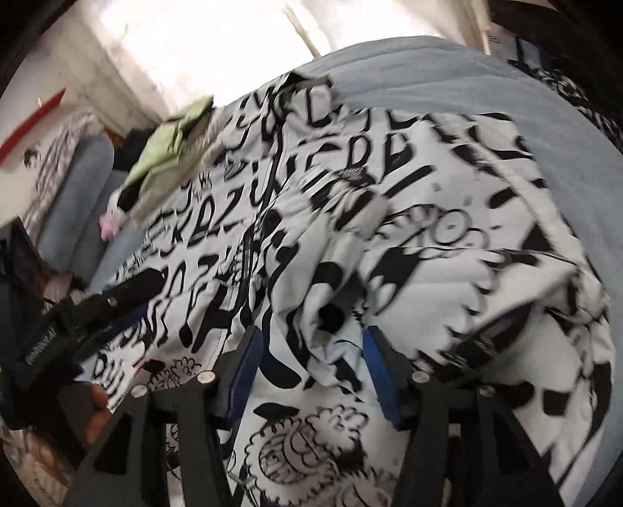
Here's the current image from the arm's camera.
Prompt: For pixel [134, 140] and pixel [213, 112], how much farther from the camera is the first?
Options: 16.0 cm | 34.3 cm | 50.2 cm | 23.4 cm
Response: 50.2 cm

Prompt: For pixel [285, 355] and pixel [458, 101], whose distance to the camera is larger?
Options: pixel [458, 101] | pixel [285, 355]
Response: pixel [458, 101]

Prompt: is pixel [294, 366] closer than 30 cm to the camera
Options: No | Yes
Response: Yes

Prompt: From the camera's viewpoint, is pixel [194, 236] closer in than pixel [115, 262]?
Options: No | Yes
Response: Yes

Prompt: what is distance between pixel [294, 366] and pixel [134, 140]
Options: 156.6 cm | 103.1 cm
Response: 156.6 cm

